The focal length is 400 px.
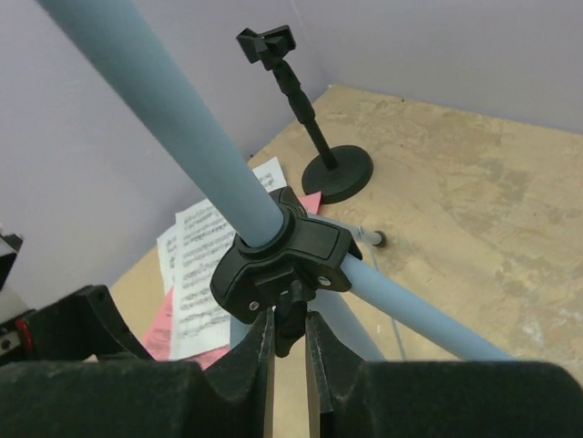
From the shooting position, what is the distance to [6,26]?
502 mm

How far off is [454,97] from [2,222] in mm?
682

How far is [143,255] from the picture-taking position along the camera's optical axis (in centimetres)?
72.1

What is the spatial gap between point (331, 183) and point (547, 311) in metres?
0.31

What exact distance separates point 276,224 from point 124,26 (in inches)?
3.16

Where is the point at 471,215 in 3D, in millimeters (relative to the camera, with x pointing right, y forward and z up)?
(204, 445, 4)

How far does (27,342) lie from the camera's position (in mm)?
255

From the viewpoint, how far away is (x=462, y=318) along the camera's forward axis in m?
0.38

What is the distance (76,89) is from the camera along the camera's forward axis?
569mm

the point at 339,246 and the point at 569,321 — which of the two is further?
the point at 569,321

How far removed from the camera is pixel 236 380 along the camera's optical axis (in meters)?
0.08

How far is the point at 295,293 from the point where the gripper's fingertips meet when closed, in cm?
1.1

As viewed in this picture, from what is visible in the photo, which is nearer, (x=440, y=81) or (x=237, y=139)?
(x=440, y=81)

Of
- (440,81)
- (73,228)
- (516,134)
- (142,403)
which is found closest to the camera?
(142,403)

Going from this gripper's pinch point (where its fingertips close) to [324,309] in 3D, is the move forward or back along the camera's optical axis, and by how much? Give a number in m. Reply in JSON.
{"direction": "forward", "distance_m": 0.032}

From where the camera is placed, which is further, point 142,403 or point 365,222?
point 365,222

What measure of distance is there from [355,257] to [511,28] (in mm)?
416

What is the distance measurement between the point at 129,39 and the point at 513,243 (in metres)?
0.41

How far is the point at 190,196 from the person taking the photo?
0.73 metres

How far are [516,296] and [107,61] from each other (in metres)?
0.39

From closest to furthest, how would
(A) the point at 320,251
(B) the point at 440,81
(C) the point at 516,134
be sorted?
1. (A) the point at 320,251
2. (C) the point at 516,134
3. (B) the point at 440,81

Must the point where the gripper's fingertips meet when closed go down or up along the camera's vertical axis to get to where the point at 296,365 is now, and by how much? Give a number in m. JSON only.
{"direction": "down", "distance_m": 0.120}

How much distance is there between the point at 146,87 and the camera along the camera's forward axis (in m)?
0.11

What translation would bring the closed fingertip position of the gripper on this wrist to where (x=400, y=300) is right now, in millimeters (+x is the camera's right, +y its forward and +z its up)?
(44, 10, 5)

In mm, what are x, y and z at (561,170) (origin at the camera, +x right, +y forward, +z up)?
(299, 430, 54)

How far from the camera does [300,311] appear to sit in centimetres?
14.8

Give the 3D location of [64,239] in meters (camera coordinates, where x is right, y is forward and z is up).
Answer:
(-0.366, 0.636, -0.033)
